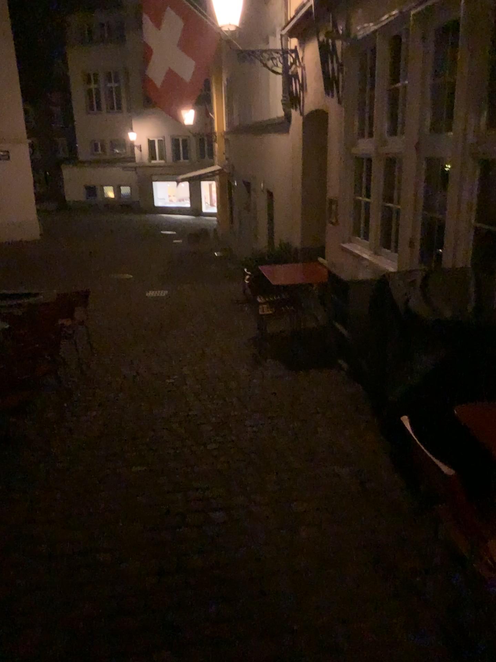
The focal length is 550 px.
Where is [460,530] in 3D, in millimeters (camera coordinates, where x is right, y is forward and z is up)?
(660, 1703, -639)

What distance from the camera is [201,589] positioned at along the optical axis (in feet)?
7.31

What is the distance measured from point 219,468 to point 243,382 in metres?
1.56

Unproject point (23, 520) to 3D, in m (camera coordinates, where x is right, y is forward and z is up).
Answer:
(-1.14, 2.80, -1.00)

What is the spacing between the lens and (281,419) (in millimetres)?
3998

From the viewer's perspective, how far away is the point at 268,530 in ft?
8.64

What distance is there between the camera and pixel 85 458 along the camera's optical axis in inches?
139

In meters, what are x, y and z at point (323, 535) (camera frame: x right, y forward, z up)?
(0.35, 2.54, -0.98)

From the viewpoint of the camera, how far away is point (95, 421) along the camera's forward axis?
13.5 feet

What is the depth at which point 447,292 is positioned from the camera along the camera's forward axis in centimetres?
296

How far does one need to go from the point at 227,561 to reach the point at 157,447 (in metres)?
1.35

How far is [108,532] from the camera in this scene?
2.68 metres

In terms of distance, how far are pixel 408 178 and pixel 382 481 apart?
2.56 m

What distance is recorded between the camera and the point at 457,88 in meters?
3.53

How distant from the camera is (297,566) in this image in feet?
7.68

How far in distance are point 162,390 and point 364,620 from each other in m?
2.97

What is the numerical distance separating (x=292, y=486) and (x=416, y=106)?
9.90 ft
